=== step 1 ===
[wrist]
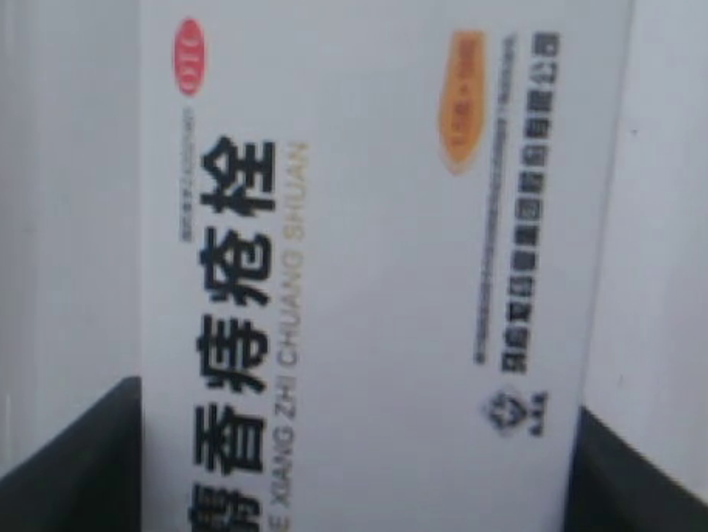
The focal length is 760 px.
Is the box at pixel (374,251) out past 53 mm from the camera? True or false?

True.

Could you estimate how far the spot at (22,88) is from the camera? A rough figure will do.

180 mm.

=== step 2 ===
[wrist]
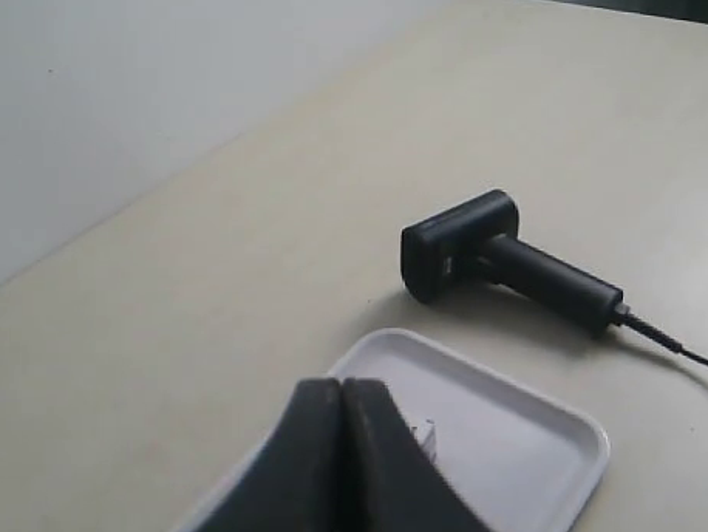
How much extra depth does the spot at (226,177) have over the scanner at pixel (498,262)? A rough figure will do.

206 mm.

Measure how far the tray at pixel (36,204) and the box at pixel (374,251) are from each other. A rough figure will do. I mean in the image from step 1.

122 mm.

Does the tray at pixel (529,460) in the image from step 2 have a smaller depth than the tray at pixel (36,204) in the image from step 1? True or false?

False.

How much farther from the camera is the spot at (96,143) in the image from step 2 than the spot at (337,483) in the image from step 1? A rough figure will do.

629 mm.

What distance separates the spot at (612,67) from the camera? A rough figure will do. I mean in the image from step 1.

86 mm.

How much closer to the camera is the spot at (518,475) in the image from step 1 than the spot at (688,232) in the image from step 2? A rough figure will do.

542 mm.

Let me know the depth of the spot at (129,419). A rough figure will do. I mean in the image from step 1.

100 mm.

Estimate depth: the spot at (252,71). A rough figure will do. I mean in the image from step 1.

90 mm.

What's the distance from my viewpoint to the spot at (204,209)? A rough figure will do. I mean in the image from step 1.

96 mm.

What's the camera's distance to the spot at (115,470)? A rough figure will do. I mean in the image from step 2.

531 mm.

